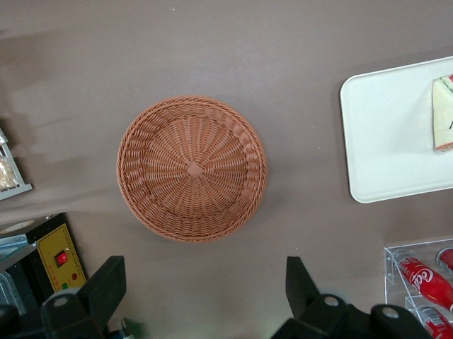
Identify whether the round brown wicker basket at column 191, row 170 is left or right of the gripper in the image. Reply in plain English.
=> My answer: left.
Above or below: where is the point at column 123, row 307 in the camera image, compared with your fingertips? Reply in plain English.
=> The point at column 123, row 307 appears below the fingertips in the camera image.
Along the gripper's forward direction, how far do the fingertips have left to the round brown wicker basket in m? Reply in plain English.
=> The round brown wicker basket is 0.418 metres ahead.
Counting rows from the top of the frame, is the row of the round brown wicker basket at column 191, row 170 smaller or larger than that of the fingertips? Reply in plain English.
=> The row number is smaller for the round brown wicker basket at column 191, row 170.
